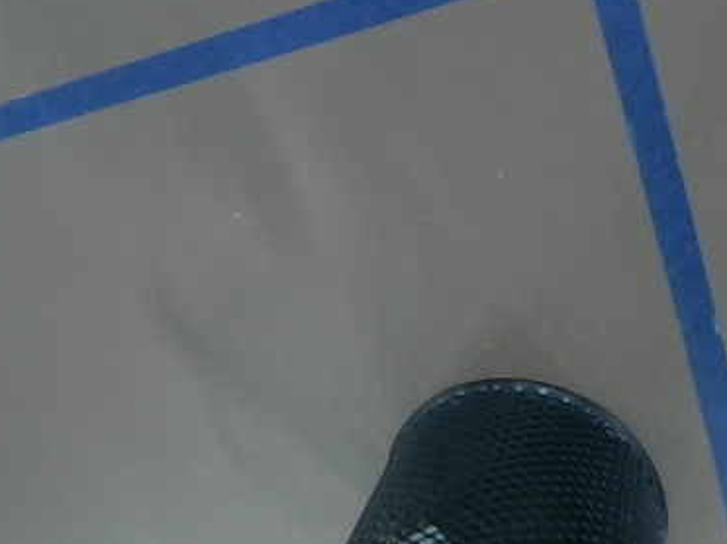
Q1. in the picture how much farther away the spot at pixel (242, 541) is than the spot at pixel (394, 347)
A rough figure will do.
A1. Roughly 5cm.

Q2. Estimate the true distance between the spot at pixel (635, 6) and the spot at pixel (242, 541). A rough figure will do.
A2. Roughly 21cm.

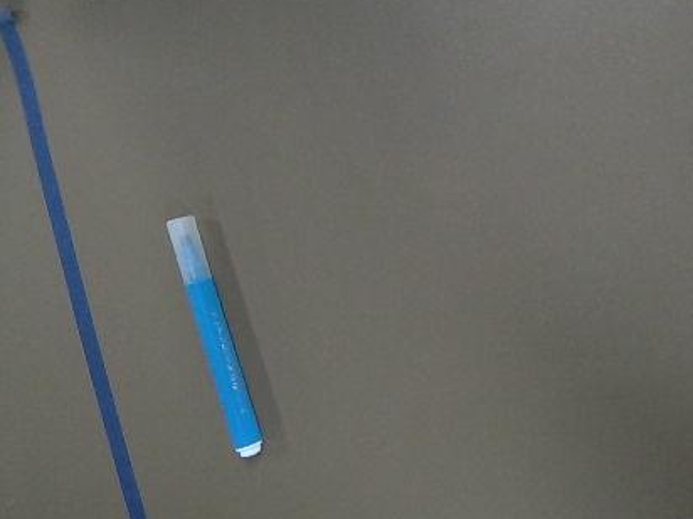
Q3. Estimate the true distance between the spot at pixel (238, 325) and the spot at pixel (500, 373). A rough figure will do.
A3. Roughly 14cm.

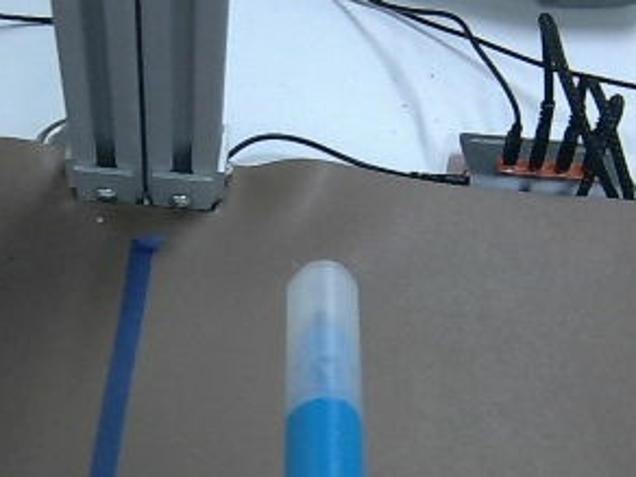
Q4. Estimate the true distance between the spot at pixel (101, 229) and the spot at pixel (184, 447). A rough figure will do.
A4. Roughly 11cm.

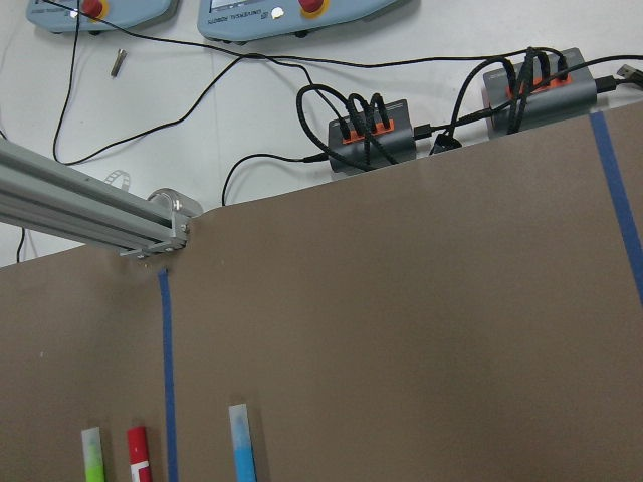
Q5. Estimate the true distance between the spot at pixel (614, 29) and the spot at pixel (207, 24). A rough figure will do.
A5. Roughly 48cm.

